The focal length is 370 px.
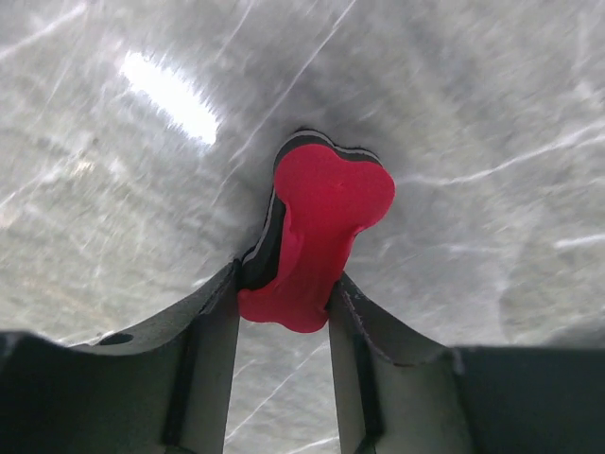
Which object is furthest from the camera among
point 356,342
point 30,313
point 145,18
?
point 30,313

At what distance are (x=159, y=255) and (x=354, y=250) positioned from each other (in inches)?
3.12

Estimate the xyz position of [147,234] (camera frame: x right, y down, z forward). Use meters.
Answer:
(-0.060, 0.002, 0.145)

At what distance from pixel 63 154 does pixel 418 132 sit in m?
0.124

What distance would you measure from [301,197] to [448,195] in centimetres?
6.0

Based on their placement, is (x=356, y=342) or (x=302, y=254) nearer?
(x=356, y=342)

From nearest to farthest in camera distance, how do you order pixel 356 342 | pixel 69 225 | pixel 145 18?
1. pixel 356 342
2. pixel 145 18
3. pixel 69 225

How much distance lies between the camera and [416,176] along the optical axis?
5.29 inches

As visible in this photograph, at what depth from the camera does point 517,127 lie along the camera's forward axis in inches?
4.95

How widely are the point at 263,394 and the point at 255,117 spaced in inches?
5.63

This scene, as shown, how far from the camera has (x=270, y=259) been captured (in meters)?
0.131

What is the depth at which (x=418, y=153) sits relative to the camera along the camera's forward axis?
13.0 centimetres

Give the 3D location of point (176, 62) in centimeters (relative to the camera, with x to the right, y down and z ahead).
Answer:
(-3.9, -5.2, 11.4)

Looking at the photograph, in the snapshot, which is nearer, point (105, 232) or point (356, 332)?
point (356, 332)

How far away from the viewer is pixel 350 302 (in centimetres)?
10.8

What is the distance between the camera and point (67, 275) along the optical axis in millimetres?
154

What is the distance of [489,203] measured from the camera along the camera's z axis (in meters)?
0.140

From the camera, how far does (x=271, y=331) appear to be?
171 mm

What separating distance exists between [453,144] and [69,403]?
0.128 m

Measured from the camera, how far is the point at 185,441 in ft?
0.249

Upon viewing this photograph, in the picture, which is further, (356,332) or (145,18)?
(145,18)

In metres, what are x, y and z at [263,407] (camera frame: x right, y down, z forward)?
(-0.020, 0.096, 0.199)

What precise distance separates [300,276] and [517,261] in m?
0.095
